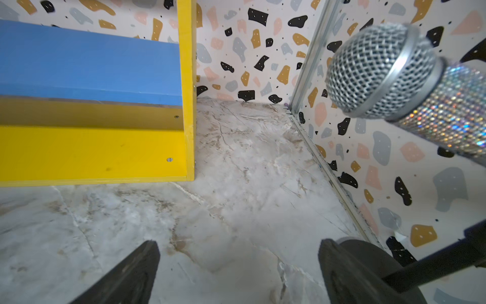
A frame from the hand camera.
the blue board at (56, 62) L-R distance from jaws	left 0.217 m
TCP to the blue board along tool axis	0.157 m
